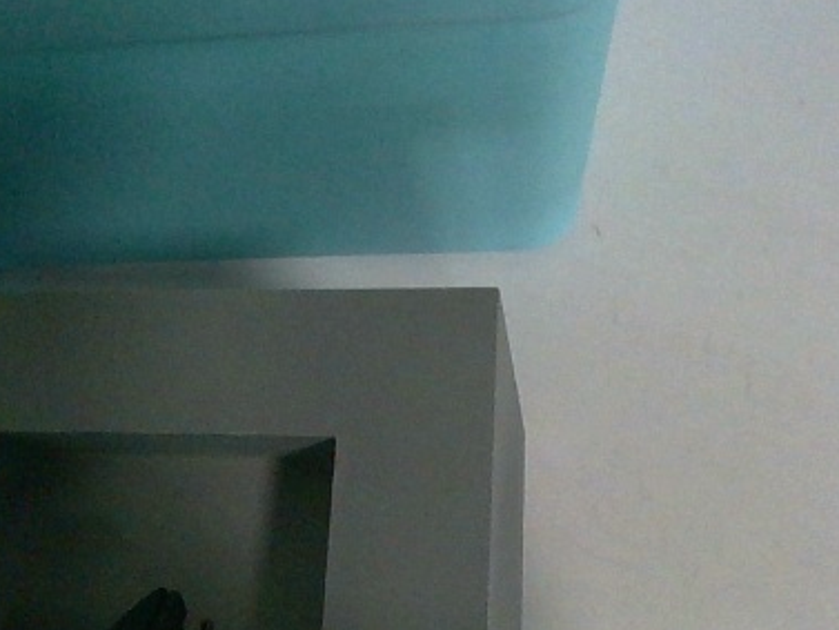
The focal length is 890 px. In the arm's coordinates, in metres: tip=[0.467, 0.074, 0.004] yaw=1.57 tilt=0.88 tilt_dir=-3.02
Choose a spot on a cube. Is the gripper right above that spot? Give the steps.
Cube: pixel (415, 524)
Spot straight below the gripper: (506, 602)
Offset right in the picture ~ -0.011 m
Offset up in the picture ~ 0.009 m
Picture right, in the arm's axes = (cos(yaw), sin(yaw)) = (cos(1.57), sin(1.57)) = (0.001, 1.000)
Picture up, in the arm's axes = (-sin(yaw), cos(yaw)) = (-1.000, 0.001)
Move = offset right * picture right + offset up * picture up = -0.011 * (0.001, 1.000) + 0.009 * (-1.000, 0.001) = (-0.009, -0.011) m
Target = tip + move = (0.467, 0.074) + (-0.009, -0.011) = (0.458, 0.063) m
Distance to move = sqrt((-0.009)**2 + (-0.011)**2) = 0.014 m
Lined up (within 0.02 m)? 0.014 < 0.02, so yes
